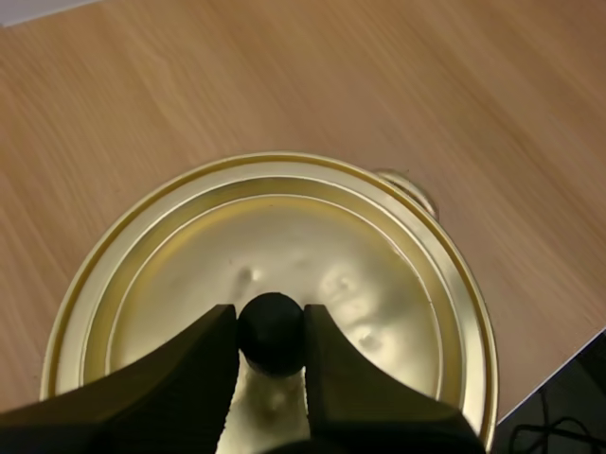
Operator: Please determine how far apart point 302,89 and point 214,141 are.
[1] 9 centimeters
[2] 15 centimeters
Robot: [1]
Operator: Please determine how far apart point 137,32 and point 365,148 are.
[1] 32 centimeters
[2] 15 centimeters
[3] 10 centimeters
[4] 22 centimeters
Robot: [4]
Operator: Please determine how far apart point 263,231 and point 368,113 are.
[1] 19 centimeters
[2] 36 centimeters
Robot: [1]
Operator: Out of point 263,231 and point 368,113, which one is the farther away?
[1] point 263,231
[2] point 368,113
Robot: [2]
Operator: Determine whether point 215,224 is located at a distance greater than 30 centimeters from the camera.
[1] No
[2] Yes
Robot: [1]
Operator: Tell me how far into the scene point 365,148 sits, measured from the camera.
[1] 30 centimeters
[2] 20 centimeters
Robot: [1]
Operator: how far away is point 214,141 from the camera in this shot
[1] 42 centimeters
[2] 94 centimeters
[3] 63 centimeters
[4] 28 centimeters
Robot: [4]
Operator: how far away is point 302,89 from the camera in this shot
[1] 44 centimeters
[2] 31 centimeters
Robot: [2]
